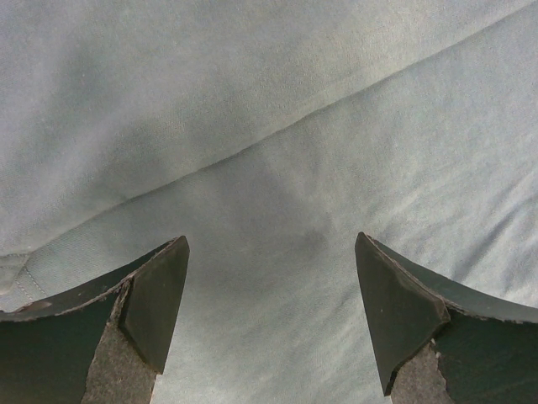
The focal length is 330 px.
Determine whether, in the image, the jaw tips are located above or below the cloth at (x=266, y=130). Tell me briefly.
In the image, the jaw tips are below the cloth at (x=266, y=130).

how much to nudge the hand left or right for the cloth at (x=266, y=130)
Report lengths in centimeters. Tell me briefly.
Relative to the jaws, the side-to-side position of the cloth at (x=266, y=130) is 0.2 cm left.

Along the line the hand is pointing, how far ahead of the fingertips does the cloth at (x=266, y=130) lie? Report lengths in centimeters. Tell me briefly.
The gripper's remaining advance to be level with the cloth at (x=266, y=130) is 4.7 cm.

